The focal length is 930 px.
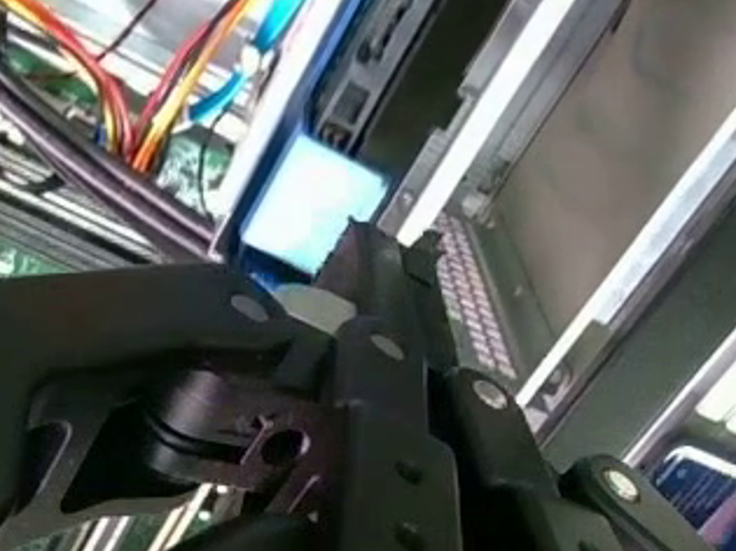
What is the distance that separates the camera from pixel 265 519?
0.087 m

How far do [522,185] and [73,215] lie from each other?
164mm

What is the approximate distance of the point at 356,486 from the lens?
3.35 inches

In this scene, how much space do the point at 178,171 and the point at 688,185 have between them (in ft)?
0.654

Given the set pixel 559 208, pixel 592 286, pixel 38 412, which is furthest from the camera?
pixel 559 208

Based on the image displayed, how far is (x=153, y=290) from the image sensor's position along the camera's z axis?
4.16 inches

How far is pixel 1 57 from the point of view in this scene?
259mm

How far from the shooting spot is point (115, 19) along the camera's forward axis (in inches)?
13.06

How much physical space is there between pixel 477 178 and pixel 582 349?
168 millimetres

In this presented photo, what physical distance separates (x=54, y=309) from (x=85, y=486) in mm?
22

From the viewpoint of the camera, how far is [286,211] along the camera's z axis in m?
0.197

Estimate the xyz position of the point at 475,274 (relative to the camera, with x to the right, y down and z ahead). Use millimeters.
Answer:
(34, 0, 304)

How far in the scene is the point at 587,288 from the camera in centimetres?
25.7

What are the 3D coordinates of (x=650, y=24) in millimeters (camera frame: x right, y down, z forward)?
(85, -75, 290)

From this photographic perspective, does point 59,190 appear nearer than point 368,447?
No

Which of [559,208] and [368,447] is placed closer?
[368,447]

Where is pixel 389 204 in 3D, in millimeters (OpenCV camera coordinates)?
(4, -15, 202)

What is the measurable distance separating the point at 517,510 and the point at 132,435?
0.145 feet

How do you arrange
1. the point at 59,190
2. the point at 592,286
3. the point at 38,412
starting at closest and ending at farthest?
the point at 38,412
the point at 592,286
the point at 59,190

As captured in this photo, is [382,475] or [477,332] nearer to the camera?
[382,475]

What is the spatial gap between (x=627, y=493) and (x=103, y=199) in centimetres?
19.7

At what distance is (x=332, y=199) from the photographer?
0.643 feet

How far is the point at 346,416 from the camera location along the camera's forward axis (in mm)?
97
